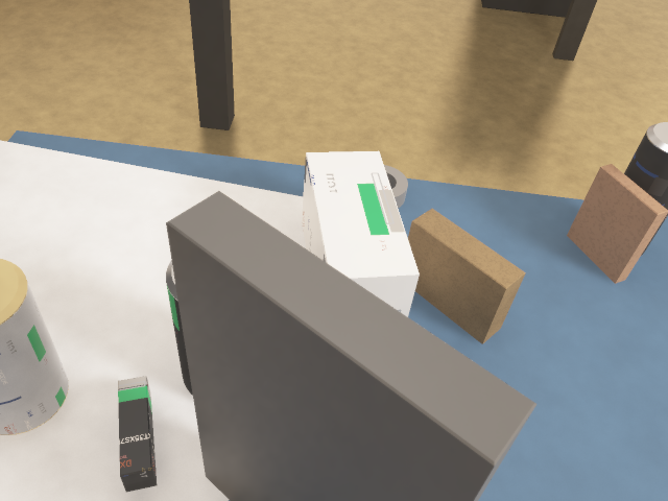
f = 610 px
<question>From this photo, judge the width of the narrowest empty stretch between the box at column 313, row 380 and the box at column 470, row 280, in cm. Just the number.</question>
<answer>20.8</answer>
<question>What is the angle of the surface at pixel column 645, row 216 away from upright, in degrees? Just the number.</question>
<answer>0</answer>
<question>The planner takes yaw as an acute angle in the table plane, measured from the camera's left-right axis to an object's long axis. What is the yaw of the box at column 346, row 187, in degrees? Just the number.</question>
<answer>82</answer>
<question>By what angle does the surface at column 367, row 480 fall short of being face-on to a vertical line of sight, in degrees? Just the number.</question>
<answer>90</answer>
